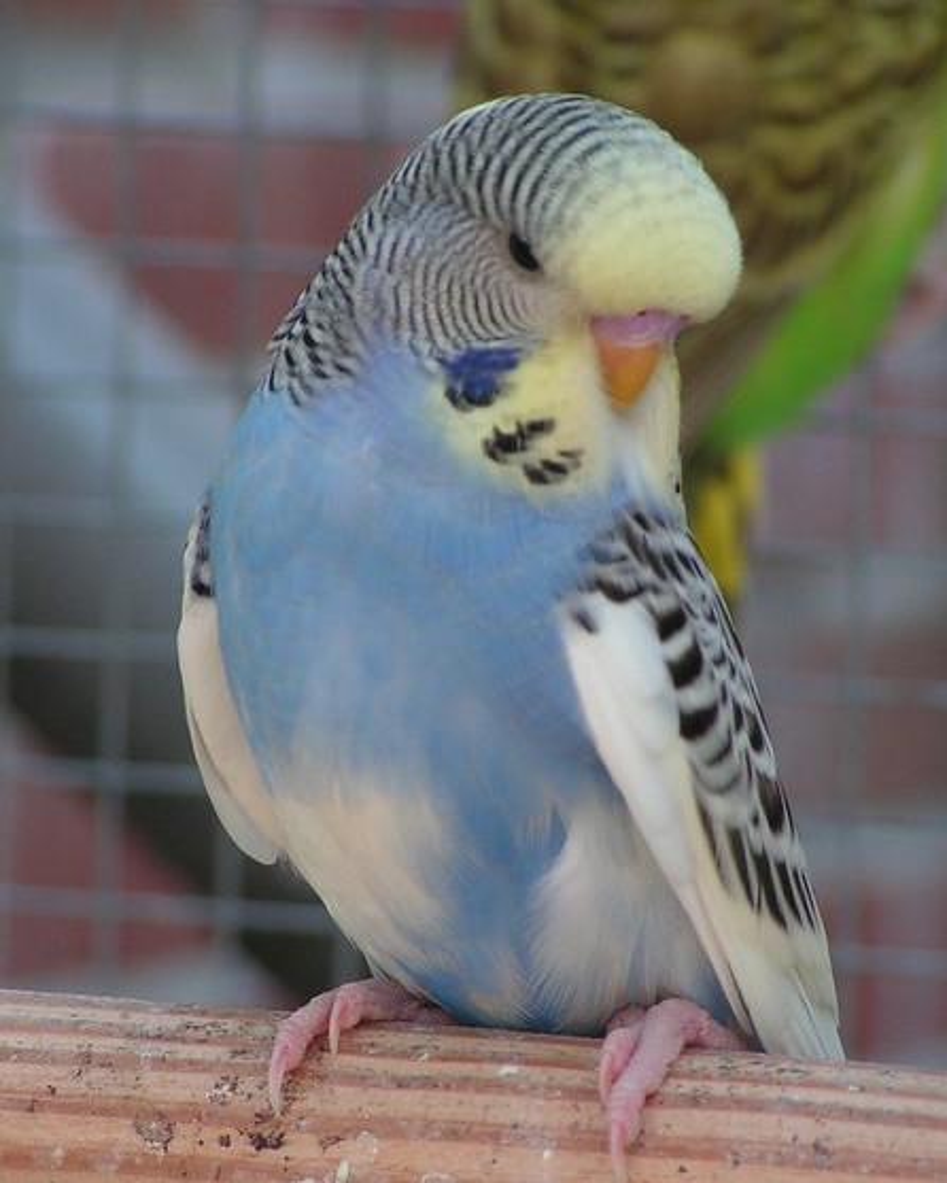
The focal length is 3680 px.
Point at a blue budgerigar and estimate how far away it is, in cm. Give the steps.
Location: (502, 614)
Edge pixels: (451, 122), (621, 1158)
Size in pixels = √((621 − 451)² + (1158 − 122)²) = 1050 px
Real size ≈ 12.3 cm
Depth = focal length × real size ÷ size in pixels = 3680 × 12.3 ÷ 1050 = 43.1 cm
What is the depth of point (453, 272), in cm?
42.3
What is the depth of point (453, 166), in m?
0.427
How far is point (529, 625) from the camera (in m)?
0.426
